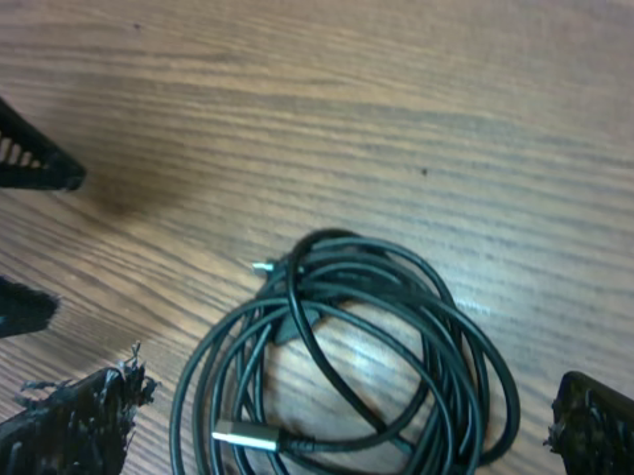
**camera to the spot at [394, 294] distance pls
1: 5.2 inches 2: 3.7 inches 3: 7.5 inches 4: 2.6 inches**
3

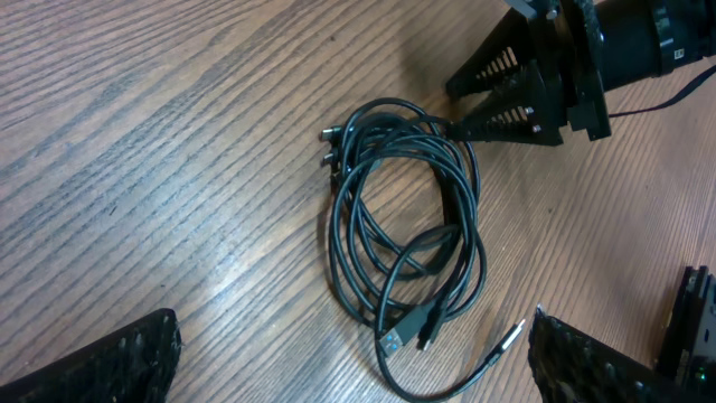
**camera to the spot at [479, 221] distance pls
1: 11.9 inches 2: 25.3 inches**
1

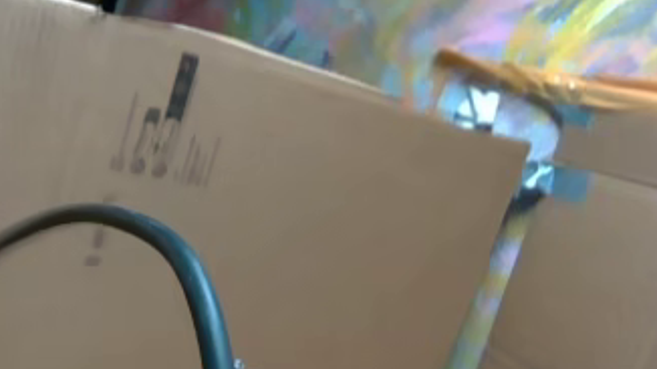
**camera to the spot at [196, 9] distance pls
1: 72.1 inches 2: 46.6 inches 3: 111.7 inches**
1

